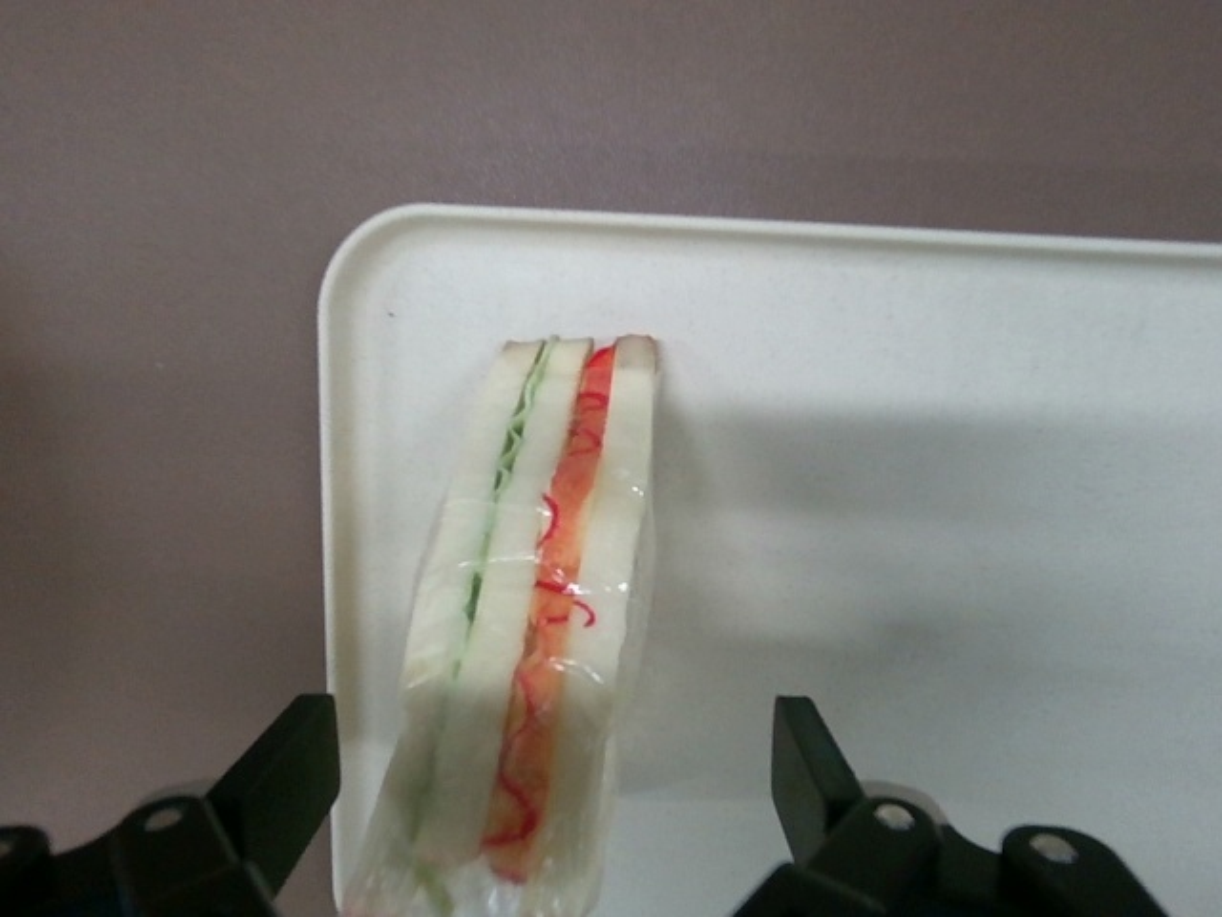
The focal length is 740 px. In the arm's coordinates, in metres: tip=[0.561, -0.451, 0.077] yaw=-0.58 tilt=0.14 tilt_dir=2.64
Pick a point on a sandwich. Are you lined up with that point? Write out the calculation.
Sandwich: at (535, 621)
Where the gripper would land: (561, 705)
Error right in the image ≈ -0.003 m
Error up in the image ≈ 0.022 m
Image right, in the arm's axes = (cos(yaw), sin(yaw)) = (cos(-0.58), sin(-0.58)) = (0.836, -0.548)
Image up, in the arm's axes = (-sin(yaw), cos(yaw)) = (0.548, 0.836)
Move = error right · image right + error up · image up = -0.003 · (0.836, -0.548) + 0.022 · (0.548, 0.836) = (0.010, 0.020) m
New position = tip + move = (0.561, -0.451) + (0.010, 0.020) = (0.571, -0.431) m
Distance to move = √(0.010² + 0.020²) = 0.022 m
Lined up (within 0.02 m)? 0.022 ≥ 0.02, so no
